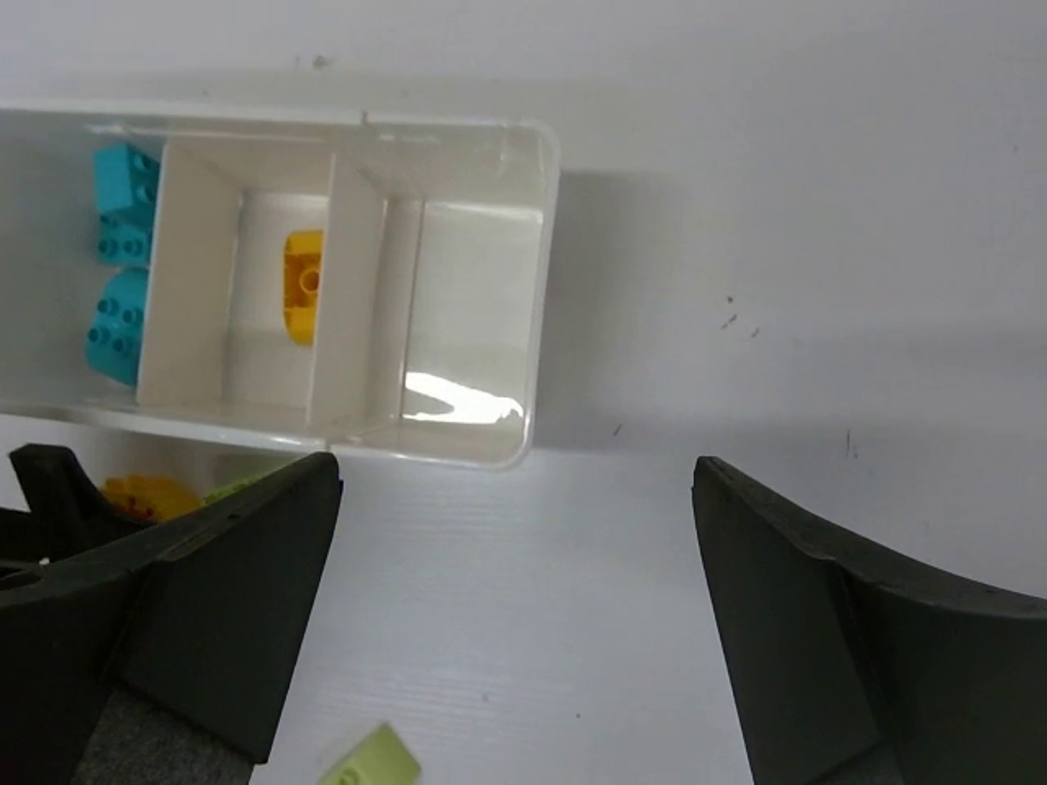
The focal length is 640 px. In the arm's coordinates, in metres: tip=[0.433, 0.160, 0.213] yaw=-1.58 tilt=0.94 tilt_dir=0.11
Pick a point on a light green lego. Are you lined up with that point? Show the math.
Light green lego: at (380, 761)
Where the gripper would land, going straight down: (587, 446)
Gap right in the picture ~ -0.108 m
Gap up in the picture ~ -0.168 m
Picture right, in the arm's axes = (cos(yaw), sin(yaw)) = (cos(-1.58), sin(-1.58)) = (-0.009, -1.000)
Picture up, in the arm's axes = (-sin(yaw), cos(yaw)) = (1.000, -0.009)
Move = gap right * picture right + gap up * picture up = -0.108 * (-0.009, -1.000) + (-0.168) * (1.000, -0.009) = (-0.167, 0.110) m
Goal = tip + move = (0.433, 0.160) + (-0.167, 0.110) = (0.266, 0.270) m
Length of the move = sqrt((-0.167)**2 + 0.110**2) = 0.200 m
Lined up (within 0.02 m)? 0.200 >= 0.02, so no
